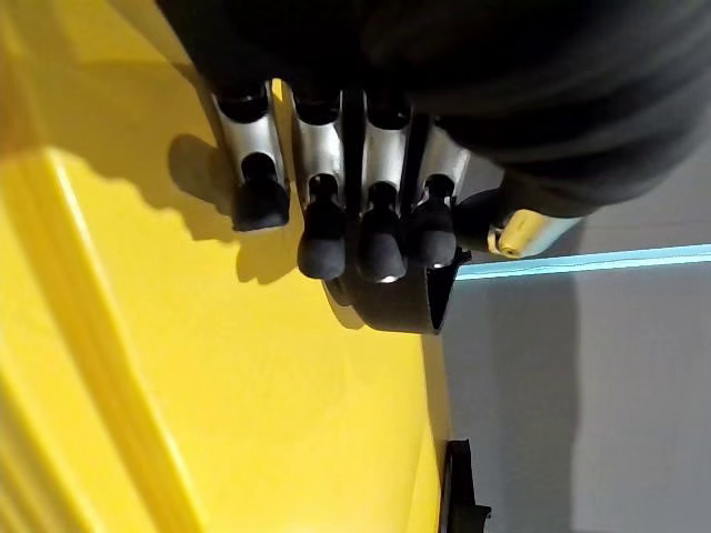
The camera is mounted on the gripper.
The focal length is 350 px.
**Depth reading at the spot at <650, 418>?**
roughly 681 millimeters

**Which one's further back, the spot at <674, 305> or the spot at <149, 396>?**
the spot at <674, 305>

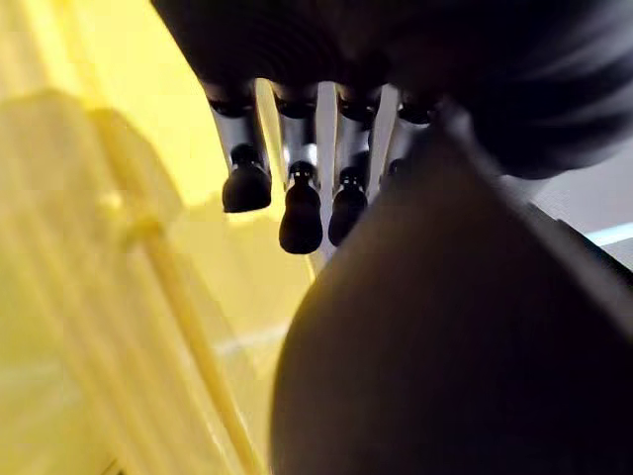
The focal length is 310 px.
**Depth reading at the spot at <125, 327>?**
roughly 176 millimeters

**Which one's further back, the spot at <257, 209> or the spot at <296, 332>?**
the spot at <257, 209>

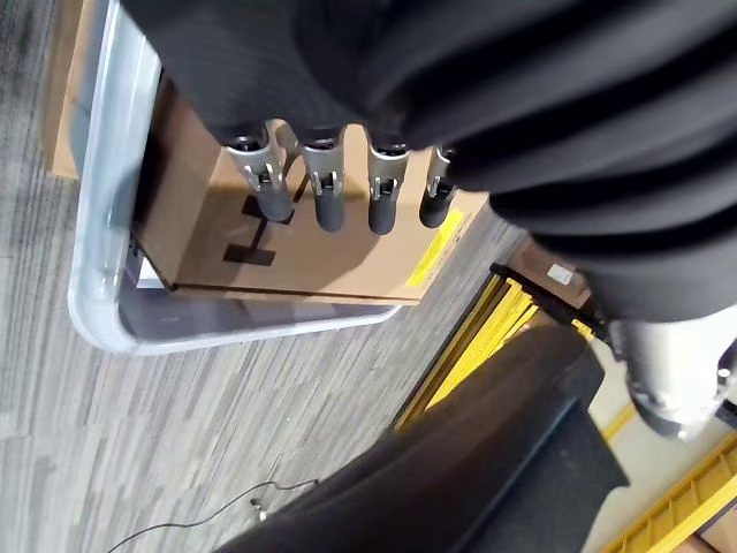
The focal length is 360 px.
**Depth reading at the spot at <69, 224>?**
roughly 600 millimeters

**Which one's further back, the spot at <295, 372> or the spot at <205, 283>?**
the spot at <295, 372>

